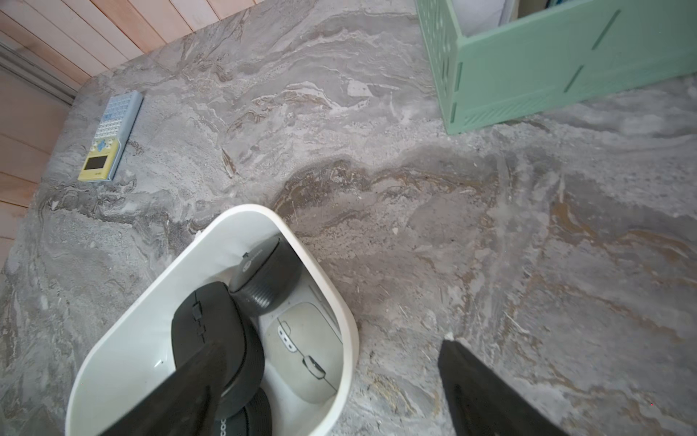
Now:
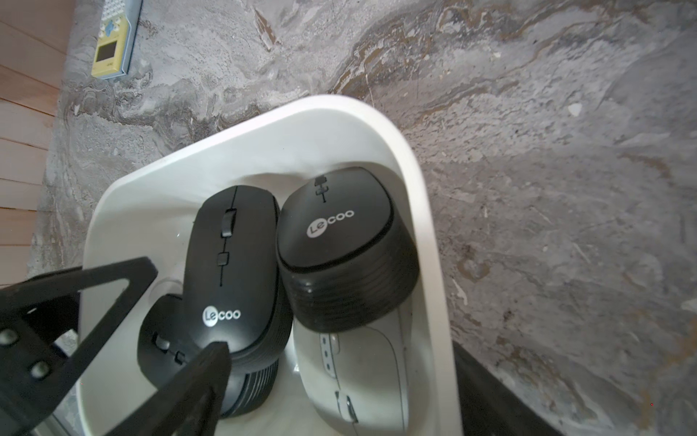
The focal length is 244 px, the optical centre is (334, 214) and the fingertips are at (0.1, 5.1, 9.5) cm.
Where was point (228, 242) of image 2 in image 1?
[201, 320]
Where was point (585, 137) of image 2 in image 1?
[400, 246]
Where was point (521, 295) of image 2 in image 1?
[377, 340]
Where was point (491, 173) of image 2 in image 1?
[359, 265]
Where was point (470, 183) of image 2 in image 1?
[349, 271]
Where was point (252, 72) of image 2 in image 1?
[218, 190]
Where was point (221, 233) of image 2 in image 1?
[194, 318]
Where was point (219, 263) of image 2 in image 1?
[199, 333]
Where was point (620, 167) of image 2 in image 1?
[415, 262]
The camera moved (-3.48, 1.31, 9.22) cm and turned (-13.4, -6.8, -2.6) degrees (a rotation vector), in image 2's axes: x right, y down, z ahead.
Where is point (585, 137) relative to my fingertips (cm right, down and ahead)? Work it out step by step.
Same point in image 1: (400, 246)
Lens distortion: small
With the camera's turn undone = (400, 246) rotated by (13.4, 6.8, 2.6) degrees = (432, 192)
Shift in x = 432 − 585 = -153 px
Pixels from centre = 432 − 334 = 98 px
Depth = (focal length × move right − pixels from centre × move ahead) / shift = (244 × (-3.48) − 98 × 9.22) / (-153) = (-849.12 − 903.56) / (-153) = -1752.68 / (-153) = 11.5 cm
Right of the camera ≈ 11.9 cm
Down from the camera ≈ -3.4 cm
From the fingertips = (right, down, depth) − fingertips = (11.9, -3.4, 11.5) − (0.1, 5.1, 9.5) = (11.8, -8.5, 2.0) cm
Would closing now pinch that exact spot? no
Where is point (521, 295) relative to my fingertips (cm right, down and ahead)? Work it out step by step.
Same point in image 1: (377, 340)
Lens distortion: small
With the camera's turn undone = (377, 340) rotated by (13.4, 6.8, 2.6) degrees = (398, 279)
Shift in x = 398 − 521 = -123 px
Pixels from centre = 398 − 334 = 64 px
Depth = (focal length × move right − pixels from centre × move ahead) / shift = (244 × (-3.48) − 64 × 9.22) / (-123) = (-849.12 − 590.08) / (-123) = -1439.2 / (-123) = 11.7 cm
Right of the camera ≈ 9.0 cm
Down from the camera ≈ 3.6 cm
From the fingertips = (right, down, depth) − fingertips = (9.0, 3.6, 11.7) − (0.1, 5.1, 9.5) = (8.9, -1.5, 2.2) cm
Would closing now pinch that exact spot? no
